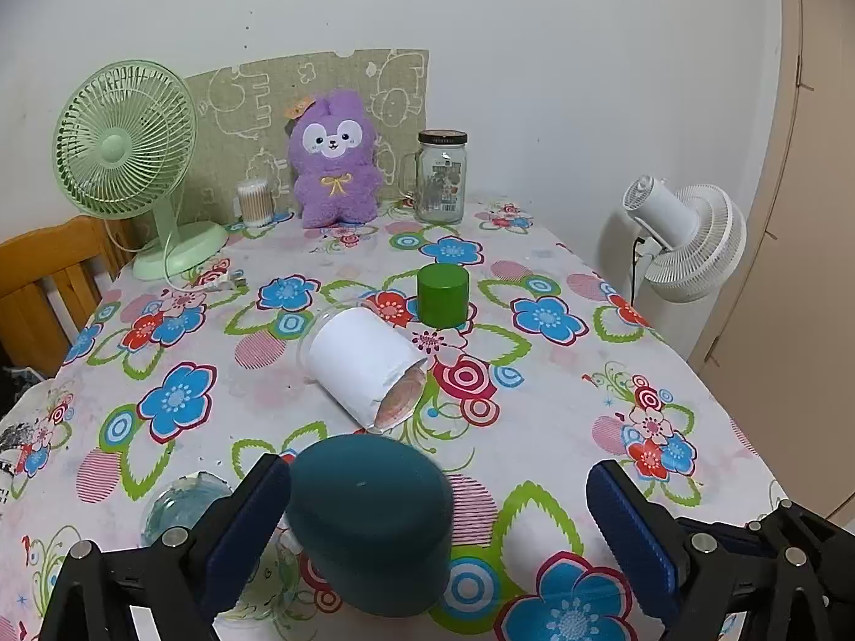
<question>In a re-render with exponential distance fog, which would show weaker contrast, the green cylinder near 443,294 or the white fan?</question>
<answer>The white fan</answer>
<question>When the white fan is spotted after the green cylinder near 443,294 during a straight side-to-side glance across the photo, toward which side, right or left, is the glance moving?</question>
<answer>Right</answer>
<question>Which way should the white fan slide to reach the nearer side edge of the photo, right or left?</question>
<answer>Right</answer>
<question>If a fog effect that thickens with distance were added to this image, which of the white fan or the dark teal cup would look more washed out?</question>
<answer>The white fan</answer>
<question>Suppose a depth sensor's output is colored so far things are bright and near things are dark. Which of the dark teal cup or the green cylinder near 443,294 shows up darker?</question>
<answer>The dark teal cup</answer>
